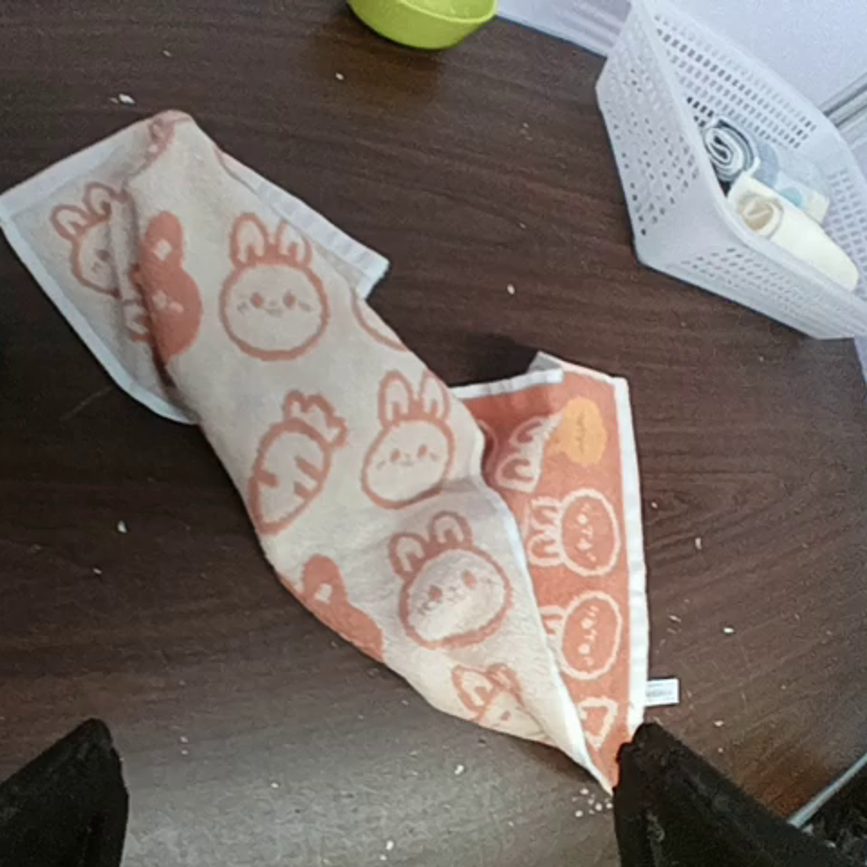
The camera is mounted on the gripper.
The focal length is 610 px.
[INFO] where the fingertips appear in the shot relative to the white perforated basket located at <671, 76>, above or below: below
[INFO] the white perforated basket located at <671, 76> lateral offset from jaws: right 0.20 m
